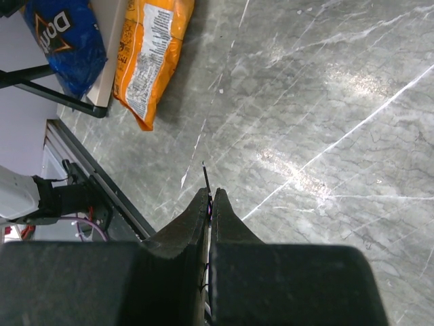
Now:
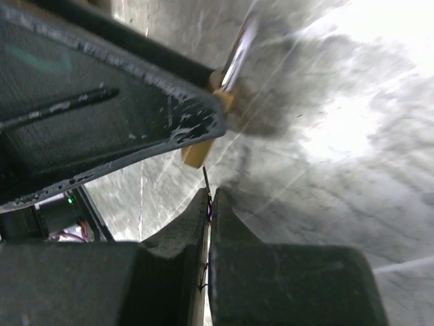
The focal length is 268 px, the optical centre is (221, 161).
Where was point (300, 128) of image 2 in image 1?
[324, 76]
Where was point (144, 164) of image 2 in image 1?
[205, 123]
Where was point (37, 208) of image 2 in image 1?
[55, 188]
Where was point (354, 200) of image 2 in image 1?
[346, 100]
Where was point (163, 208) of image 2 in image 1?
[218, 150]
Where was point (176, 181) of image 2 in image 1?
[237, 126]
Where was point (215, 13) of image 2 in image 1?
[285, 33]
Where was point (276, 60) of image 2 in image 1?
[314, 51]
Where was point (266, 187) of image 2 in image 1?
[304, 108]
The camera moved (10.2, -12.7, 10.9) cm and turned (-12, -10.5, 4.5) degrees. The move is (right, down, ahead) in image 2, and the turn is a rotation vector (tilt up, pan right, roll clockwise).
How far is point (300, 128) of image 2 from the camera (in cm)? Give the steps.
Match in image 1: (324, 76)
Lens distortion: small
Corrected for the turn = (324, 76) rotated by (12, 10.5, -4.5) degrees = (389, -16)
Parallax in y = -16 − 128 = -144 px
Pixels from centre = -16 − 161 = -177 px
Depth = (focal length × move down − pixels from centre × move ahead) ÷ parallax = (268 × (-12.7) − (-177) × 10.9) ÷ (-144) = (-3403.6 − (-1929.3)) ÷ (-144) = -1474.3 ÷ (-144) = 10.2 cm
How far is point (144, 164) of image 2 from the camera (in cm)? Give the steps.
Match in image 1: (205, 123)
Lens distortion: small
Corrected for the turn = (205, 123) rotated by (12, 10.5, -4.5) degrees = (249, 62)
Parallax in x = 249 − 144 = 105 px
Pixels from centre = 249 − 221 = 28 px
Depth = (focal length × move right − pixels from centre × move ahead) ÷ parallax = (268 × 10.2 − 28 × 10.9) ÷ 105 = (2733.6 − 305.2) ÷ 105 = 2428.4 ÷ 105 = 23.1 cm
